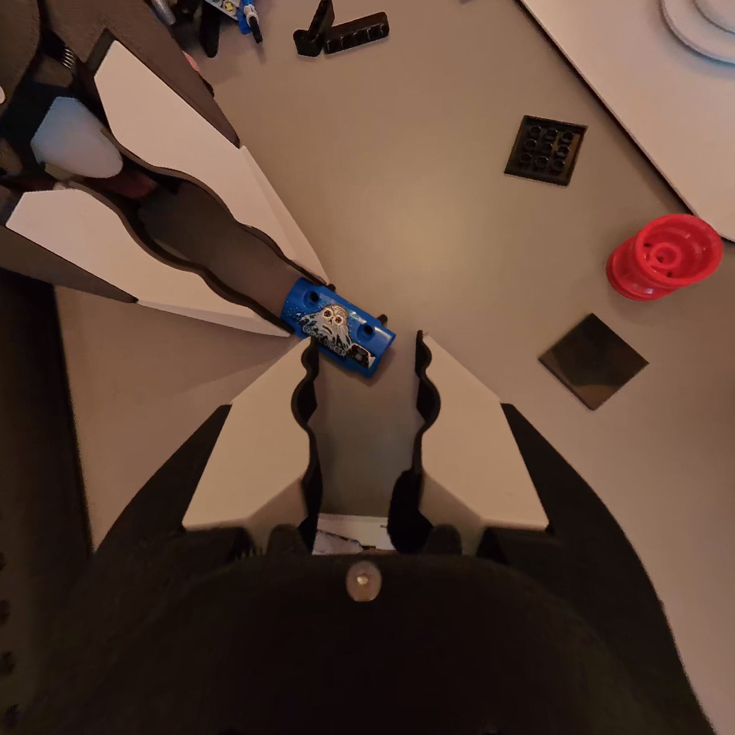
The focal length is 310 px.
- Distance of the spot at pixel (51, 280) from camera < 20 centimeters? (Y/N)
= Y
